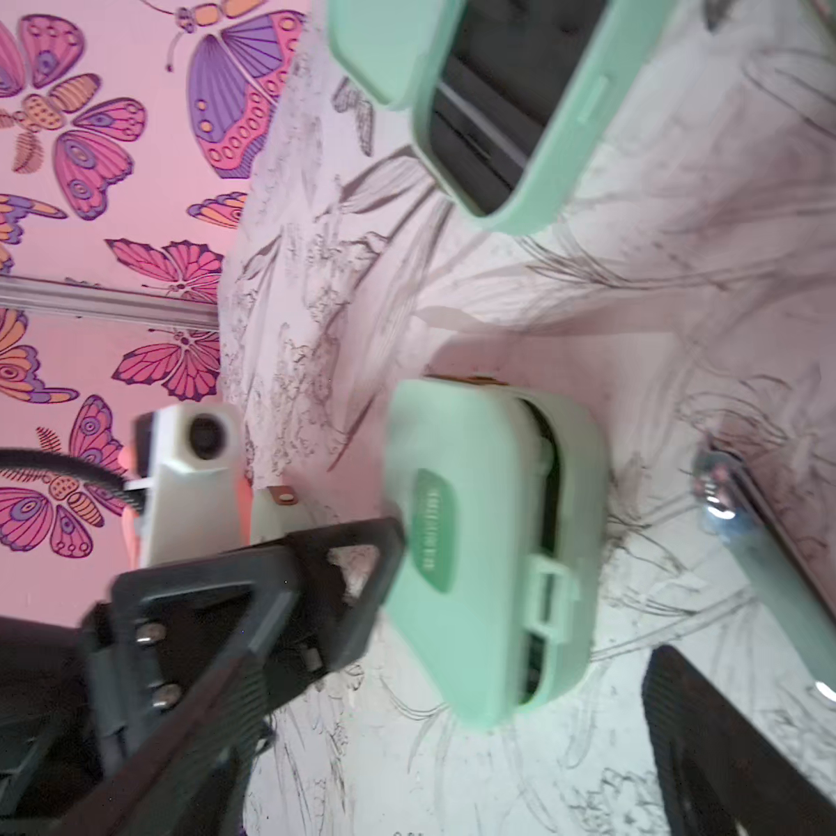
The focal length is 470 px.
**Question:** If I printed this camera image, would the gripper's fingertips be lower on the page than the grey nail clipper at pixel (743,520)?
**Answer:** Yes.

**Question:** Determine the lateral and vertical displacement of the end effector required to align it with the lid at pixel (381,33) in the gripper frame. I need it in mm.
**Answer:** Shift 40 millimeters to the left and 143 millimeters up.

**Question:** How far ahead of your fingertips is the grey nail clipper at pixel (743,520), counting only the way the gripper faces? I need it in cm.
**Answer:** 2.9 centimeters from the fingertips.

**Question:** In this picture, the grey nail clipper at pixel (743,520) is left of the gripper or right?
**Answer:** Hmm, right.

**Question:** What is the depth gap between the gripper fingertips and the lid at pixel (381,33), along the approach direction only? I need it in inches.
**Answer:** About 9.5 inches along the axis.

